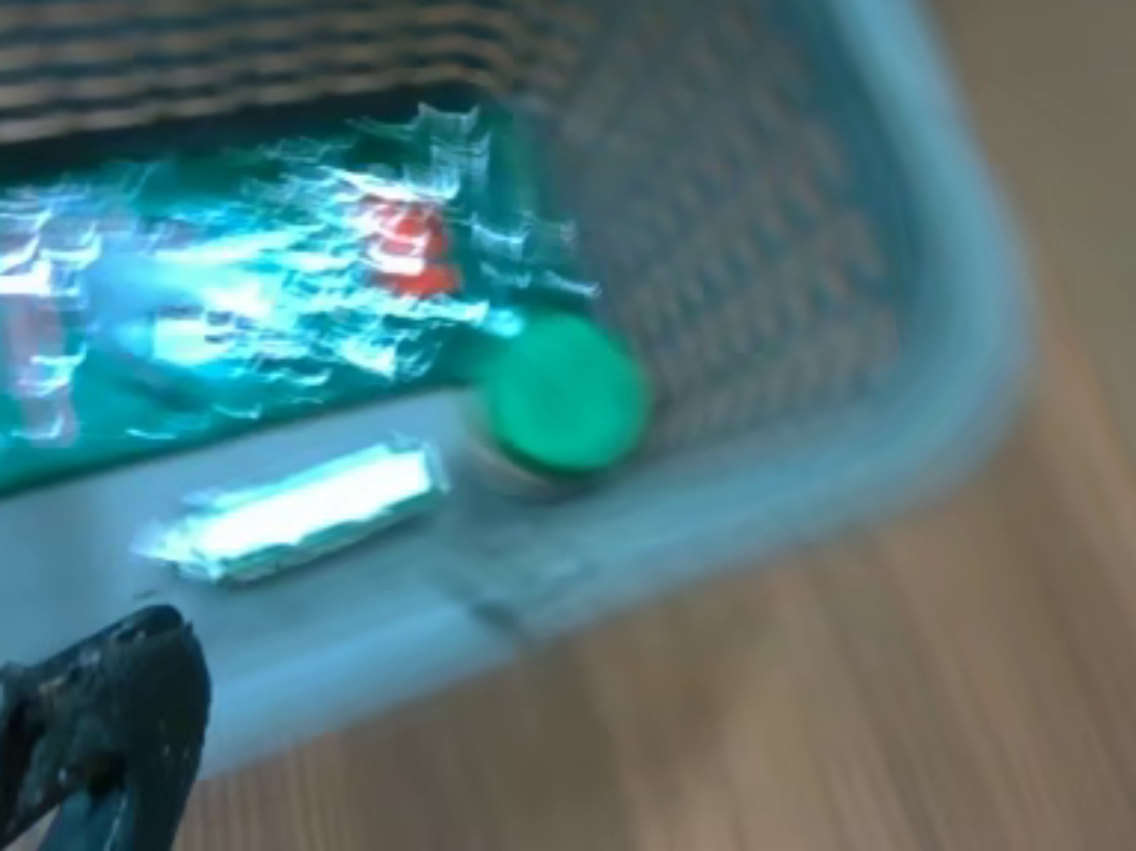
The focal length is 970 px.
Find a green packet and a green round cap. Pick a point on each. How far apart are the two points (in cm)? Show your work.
Green packet: pixel (120, 312), depth: about 41.2 cm
Green round cap: pixel (562, 386), depth: about 40.2 cm
Gap in the image plane: about 19.5 cm
Depth gap = 41.2 - 40.2 = 1.0 cm
Straight-line distance = sqrt(gap in the image plane^2 + depth gap^2) = sqrt(19.5^2 + 1.0^2) = 19.5 cm
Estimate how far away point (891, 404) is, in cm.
27.9
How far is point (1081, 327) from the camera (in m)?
0.656
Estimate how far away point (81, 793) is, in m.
0.077
